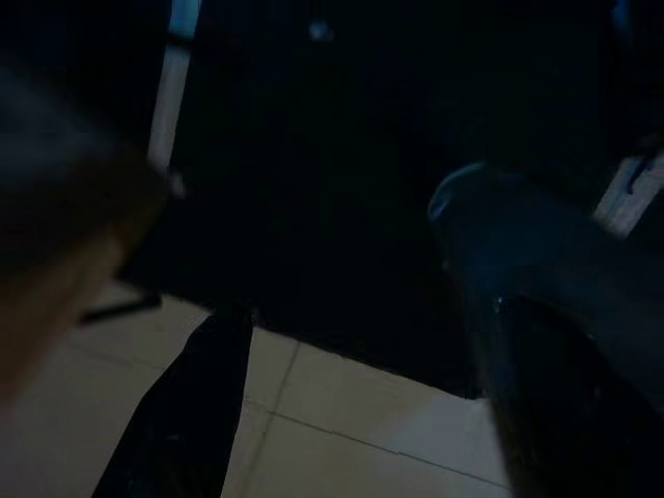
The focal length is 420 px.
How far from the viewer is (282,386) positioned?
849 mm

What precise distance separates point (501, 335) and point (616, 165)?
59.5 centimetres

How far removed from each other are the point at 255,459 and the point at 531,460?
97.9 cm

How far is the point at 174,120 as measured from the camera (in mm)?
597

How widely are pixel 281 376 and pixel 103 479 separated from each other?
2.654 feet

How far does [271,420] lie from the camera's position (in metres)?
0.88

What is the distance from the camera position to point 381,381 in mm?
823

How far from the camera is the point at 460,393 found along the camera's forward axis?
793 mm

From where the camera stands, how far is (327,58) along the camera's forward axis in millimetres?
555

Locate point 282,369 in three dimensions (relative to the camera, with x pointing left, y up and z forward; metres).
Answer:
(0.107, -0.240, 0.831)

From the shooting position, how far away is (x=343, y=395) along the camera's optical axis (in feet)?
2.78

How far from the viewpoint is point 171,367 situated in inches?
3.29

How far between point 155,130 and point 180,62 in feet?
0.33

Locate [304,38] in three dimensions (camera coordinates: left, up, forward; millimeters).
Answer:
(43, 275, 555)

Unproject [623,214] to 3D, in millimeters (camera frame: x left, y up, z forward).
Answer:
(-398, 47, 587)

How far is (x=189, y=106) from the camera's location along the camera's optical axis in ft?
1.96

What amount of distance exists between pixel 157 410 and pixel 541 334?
7.5 centimetres
